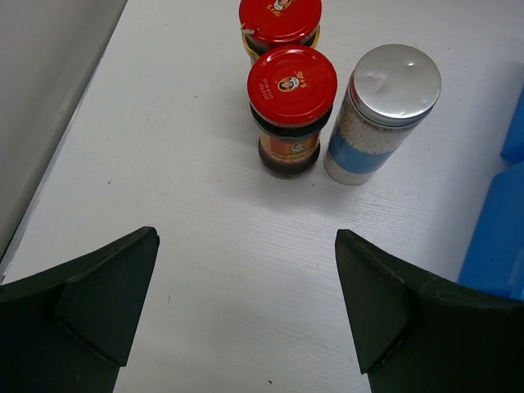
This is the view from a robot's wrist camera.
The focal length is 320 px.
How wide must the gripper open to fit around the silver cap located at [395, 82]?
1: 55mm 2: 109mm
1: 55mm

How far from the camera would you say the silver cap located at [395, 82] is?
1: 129mm 2: 209mm
2: 209mm

